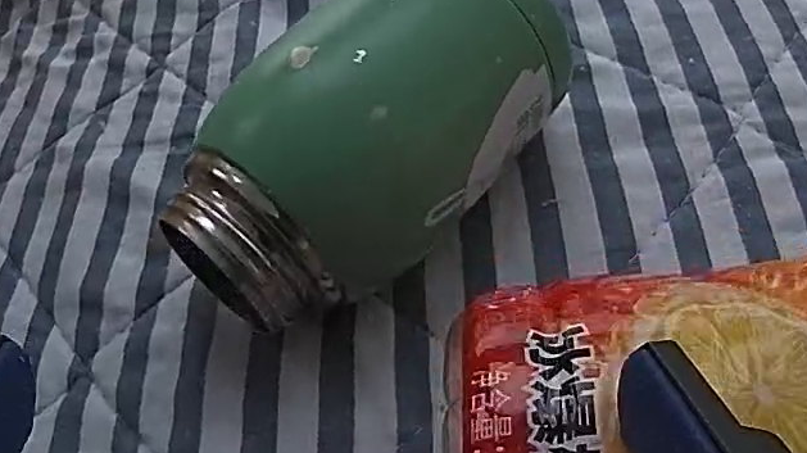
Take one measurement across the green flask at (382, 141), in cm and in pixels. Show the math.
True size ≈ 7.0 cm
Endpoints: (279, 38), (455, 214)
Apparent size = √((455 − 279)² + (214 − 38)²) = 249 px
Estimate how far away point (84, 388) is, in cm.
23.7
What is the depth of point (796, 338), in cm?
11.5
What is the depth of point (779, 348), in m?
0.115
